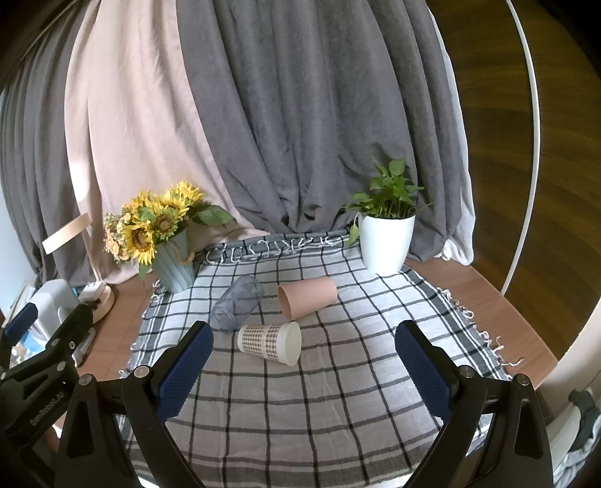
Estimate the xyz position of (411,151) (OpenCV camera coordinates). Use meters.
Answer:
(0.279, -0.277, 0.507)

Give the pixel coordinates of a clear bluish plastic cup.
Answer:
(237, 303)

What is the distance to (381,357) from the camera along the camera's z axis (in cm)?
35.8

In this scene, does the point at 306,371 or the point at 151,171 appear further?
the point at 151,171

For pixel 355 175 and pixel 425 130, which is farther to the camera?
pixel 355 175

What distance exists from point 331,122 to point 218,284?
1.694 ft

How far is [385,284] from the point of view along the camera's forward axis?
529mm

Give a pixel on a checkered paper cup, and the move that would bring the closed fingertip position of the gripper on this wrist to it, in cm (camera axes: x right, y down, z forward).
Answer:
[270, 344], offset (-5.3, 9.9, 21.4)

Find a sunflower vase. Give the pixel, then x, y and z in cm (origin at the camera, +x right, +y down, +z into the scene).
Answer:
(170, 258), at (-33.2, 0.2, 51.1)

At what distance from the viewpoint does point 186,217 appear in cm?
52.7

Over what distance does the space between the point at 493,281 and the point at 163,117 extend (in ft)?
3.242

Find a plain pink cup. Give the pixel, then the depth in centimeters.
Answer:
(307, 295), 44.2 centimeters

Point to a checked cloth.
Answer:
(338, 375)

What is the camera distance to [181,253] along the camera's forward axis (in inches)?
21.02

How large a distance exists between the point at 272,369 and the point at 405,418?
23.3 centimetres

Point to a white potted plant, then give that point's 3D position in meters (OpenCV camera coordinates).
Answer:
(387, 240), at (0.191, -0.041, 0.505)

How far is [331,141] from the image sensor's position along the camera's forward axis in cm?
52.8

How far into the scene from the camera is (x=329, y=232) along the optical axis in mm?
703

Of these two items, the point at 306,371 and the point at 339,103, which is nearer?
the point at 306,371

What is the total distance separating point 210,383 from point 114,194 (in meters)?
0.596

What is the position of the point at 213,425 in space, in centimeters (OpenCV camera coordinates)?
(-13.7, 25.6, 26.5)

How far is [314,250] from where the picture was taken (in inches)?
27.14

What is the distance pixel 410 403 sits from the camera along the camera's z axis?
272mm
